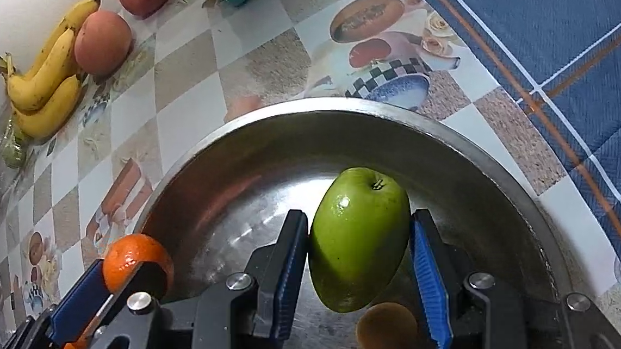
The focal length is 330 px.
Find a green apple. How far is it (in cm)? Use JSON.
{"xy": [360, 238], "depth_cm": 10.3}
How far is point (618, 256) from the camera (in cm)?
12.0
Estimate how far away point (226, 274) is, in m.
0.17
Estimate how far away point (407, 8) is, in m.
0.21
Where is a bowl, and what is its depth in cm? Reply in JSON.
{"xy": [346, 111], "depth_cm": 15.6}
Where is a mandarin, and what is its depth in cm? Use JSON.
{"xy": [137, 263], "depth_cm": 12.7}
